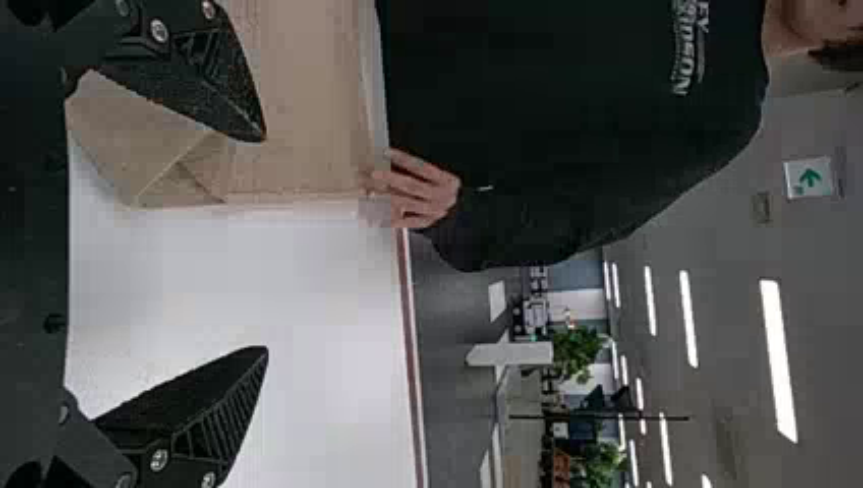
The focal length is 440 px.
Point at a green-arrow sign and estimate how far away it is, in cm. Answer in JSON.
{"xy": [813, 179], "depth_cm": 259.3}
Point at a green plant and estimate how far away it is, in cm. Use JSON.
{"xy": [579, 352], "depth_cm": 901.0}
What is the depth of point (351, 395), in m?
0.475
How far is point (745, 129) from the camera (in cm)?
68.8
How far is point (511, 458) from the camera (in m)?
6.821
